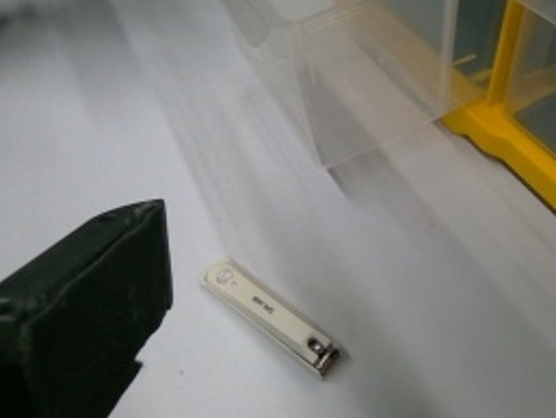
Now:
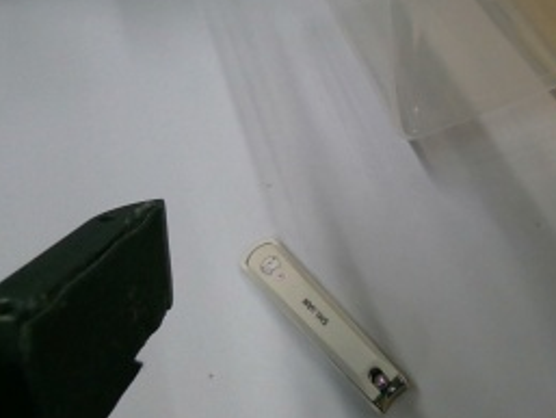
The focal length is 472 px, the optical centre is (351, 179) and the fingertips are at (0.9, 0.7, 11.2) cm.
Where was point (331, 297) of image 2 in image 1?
[274, 293]
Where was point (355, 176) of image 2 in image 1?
[289, 205]
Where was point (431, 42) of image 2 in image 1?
[336, 92]
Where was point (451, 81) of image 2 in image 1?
[350, 118]
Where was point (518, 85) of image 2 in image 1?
[406, 118]
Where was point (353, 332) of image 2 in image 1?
[294, 315]
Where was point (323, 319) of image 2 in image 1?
[269, 309]
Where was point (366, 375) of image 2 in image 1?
[306, 344]
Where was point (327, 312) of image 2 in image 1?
[272, 304]
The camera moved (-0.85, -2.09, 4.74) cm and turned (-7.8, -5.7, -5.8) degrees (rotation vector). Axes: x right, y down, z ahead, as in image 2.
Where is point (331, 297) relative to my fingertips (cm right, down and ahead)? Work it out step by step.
Match in image 1: (274, 293)
Lens distortion: small
Corrected for the turn = (274, 293) rotated by (7.8, 5.7, 5.8) degrees = (315, 220)
Disparity in y = 220 - 297 = -77 px
Pixels from centre = 220 - 179 = 41 px
Depth = (focal length * move down - pixels from centre * move ahead) / disparity = (472 * (-2.09) - 41 * 4.74) / (-77) = (-986.48 - 194.34) / (-77) = -1180.82 / (-77) = 15.3 cm
Right of the camera = (x - centre x) * depth / focal length = (331 - 351) * 15.3 / 472 = -0.6 cm
Down from the camera = (y - centre y) * depth / focal length = (297 - 179) * 15.3 / 472 = 3.8 cm
Offset = (right, down, depth) - fingertips = (-0.6, 3.8, 15.3) - (0.9, 0.7, 11.2) = (-1.5, 3.1, 4.1) cm
Would closing now pinch that exact spot? no
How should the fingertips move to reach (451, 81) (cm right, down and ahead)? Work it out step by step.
Match in image 1: (350, 118)
Lens distortion: small
Corrected for the turn = (350, 118) rotated by (7.8, 5.7, 5.8) degrees = (407, 53)
Disparity in x = 407 - 451 = -44 px
Pixels from centre = 407 - 351 = 56 px
Depth = (focal length * move right - pixels from centre * move ahead) / disparity = (472 * (-0.85) - 56 * 4.74) / (-44) = (-401.2 - 265.44) / (-44) = -666.64 / (-44) = 15.2 cm
Right of the camera = (x - centre x) * depth / focal length = (451 - 351) * 15.2 / 472 = 3.2 cm
Down from the camera = (y - centre y) * depth / focal length = (81 - 179) * 15.2 / 472 = -3.2 cm
Offset = (right, down, depth) - fingertips = (3.2, -3.2, 15.2) - (0.9, 0.7, 11.2) = (2.3, -3.9, 4.0) cm
Would closing now pinch that exact spot? no
